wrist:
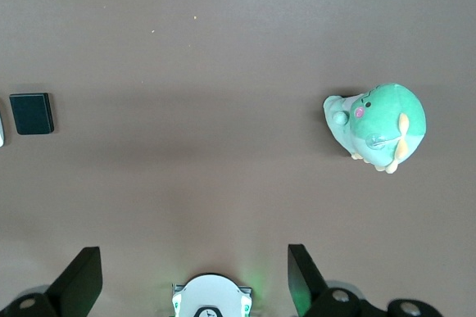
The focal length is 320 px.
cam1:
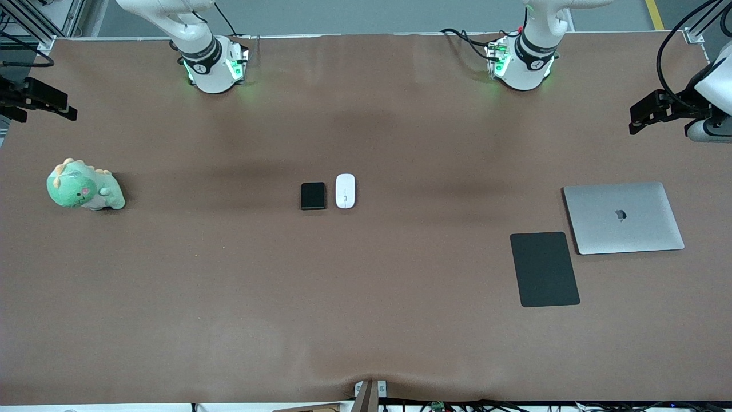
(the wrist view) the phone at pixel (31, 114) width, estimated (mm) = 78
